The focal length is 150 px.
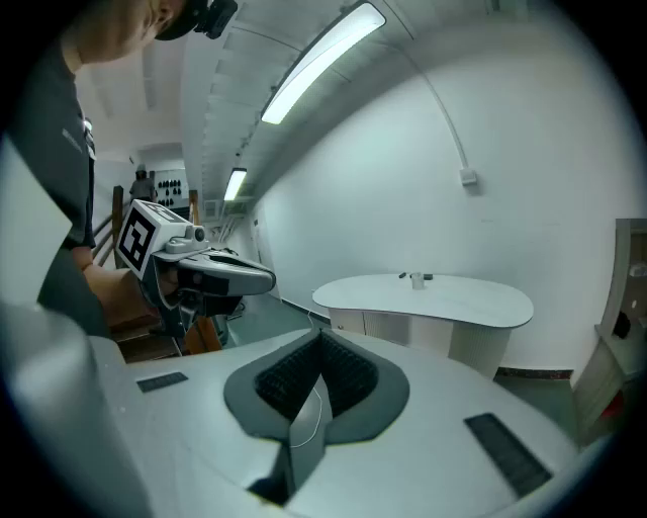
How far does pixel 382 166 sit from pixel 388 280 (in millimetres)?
852

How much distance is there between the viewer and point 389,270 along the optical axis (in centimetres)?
117.9

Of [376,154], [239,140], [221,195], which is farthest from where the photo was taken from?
[221,195]

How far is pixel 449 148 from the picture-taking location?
0.653m

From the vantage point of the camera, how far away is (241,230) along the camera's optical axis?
4.301m

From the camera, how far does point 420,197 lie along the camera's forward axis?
34.91 inches

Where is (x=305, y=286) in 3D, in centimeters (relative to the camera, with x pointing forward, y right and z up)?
(219.6, -26.8, -43.0)

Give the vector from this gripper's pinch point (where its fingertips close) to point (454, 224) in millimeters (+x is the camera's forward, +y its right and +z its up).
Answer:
(656, 809, 258)

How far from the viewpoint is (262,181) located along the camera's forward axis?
260.6 cm

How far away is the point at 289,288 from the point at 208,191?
2528 millimetres

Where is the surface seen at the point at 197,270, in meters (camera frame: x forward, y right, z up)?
(0.133, -0.132, -0.014)

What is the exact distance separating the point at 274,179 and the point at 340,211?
1500 mm

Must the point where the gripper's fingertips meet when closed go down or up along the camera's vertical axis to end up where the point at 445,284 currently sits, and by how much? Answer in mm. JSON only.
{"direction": "down", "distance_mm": 101}

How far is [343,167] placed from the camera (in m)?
1.275

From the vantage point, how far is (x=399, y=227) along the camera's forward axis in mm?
1040

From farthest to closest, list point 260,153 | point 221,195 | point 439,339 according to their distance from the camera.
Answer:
1. point 221,195
2. point 260,153
3. point 439,339

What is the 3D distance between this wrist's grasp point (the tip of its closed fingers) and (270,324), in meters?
2.437

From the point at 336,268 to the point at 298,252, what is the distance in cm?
72.2

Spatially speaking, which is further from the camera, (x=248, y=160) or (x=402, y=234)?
(x=248, y=160)

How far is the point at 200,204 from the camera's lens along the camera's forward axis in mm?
2675

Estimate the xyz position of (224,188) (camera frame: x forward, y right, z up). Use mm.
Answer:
(2623, -2008, 1392)

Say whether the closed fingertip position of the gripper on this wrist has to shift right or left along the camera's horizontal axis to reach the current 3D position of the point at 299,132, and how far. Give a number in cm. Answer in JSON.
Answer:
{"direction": "left", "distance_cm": 29.8}

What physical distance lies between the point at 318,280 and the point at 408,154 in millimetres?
1608

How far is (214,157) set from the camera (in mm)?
1663

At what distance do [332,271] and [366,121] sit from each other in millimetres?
1481

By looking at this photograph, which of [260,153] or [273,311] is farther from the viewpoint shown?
[273,311]
